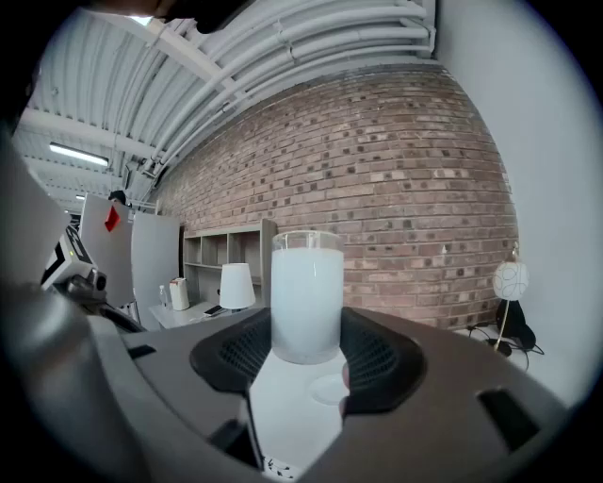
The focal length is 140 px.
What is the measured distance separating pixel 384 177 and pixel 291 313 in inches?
29.64

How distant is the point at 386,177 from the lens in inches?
24.20

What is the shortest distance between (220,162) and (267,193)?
2.421 feet

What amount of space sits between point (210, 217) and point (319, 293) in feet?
4.479

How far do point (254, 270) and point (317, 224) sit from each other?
1.621ft

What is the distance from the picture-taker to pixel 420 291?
52.9 cm

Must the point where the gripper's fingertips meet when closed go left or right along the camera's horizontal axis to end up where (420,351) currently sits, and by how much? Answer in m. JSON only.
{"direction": "right", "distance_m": 0.050}

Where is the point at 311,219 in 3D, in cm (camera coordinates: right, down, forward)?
(3.4, -10.6, 75.6)

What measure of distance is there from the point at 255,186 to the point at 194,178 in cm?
108.0

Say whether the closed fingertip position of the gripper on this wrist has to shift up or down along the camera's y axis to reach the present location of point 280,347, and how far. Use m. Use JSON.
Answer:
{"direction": "down", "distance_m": 0.021}

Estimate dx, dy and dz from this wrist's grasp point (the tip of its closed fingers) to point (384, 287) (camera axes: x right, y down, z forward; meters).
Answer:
(0.377, 0.169, 0.489)

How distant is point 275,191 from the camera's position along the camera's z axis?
0.861 metres

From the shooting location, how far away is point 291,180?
0.820 m

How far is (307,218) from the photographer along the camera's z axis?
76.4 centimetres

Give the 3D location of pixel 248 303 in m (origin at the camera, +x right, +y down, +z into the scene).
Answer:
(-0.241, 0.272, 0.556)

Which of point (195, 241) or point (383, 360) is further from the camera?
point (195, 241)

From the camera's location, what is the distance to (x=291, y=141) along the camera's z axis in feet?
2.762

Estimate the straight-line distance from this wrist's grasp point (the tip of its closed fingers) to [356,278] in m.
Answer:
0.613

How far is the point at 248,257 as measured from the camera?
2.938 feet

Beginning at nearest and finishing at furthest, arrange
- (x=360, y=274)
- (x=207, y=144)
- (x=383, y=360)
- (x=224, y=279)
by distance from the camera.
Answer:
(x=383, y=360)
(x=224, y=279)
(x=360, y=274)
(x=207, y=144)

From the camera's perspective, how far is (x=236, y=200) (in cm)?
100.3

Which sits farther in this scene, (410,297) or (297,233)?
(410,297)

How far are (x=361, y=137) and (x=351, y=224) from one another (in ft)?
1.660

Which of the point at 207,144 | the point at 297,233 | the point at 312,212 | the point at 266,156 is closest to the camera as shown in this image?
the point at 297,233

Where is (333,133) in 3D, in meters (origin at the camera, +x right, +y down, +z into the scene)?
(0.167, -0.631, 0.733)

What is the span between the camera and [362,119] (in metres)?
0.667

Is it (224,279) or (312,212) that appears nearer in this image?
(224,279)
